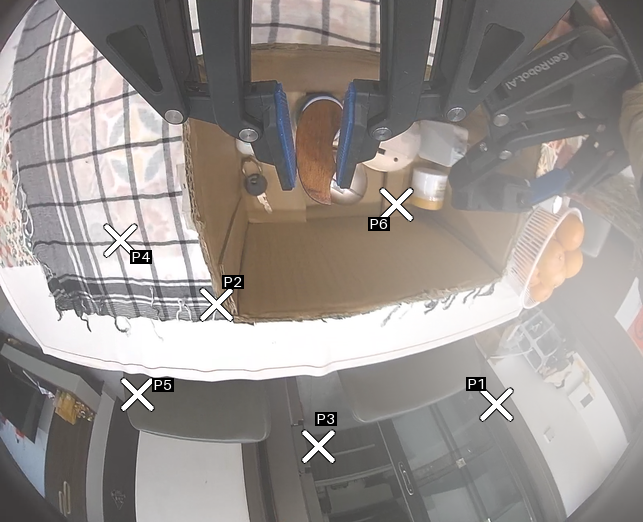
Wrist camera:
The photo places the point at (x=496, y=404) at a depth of 40.6 in.
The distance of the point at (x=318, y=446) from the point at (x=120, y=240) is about 125.8 in.
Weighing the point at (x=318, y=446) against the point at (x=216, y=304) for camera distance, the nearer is the point at (x=216, y=304).
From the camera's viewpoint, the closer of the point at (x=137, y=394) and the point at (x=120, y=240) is the point at (x=120, y=240).
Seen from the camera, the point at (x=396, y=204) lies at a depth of 11.0 in.
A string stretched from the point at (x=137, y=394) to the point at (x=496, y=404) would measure 72.0 in.
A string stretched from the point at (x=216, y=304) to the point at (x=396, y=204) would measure 10.8 in.
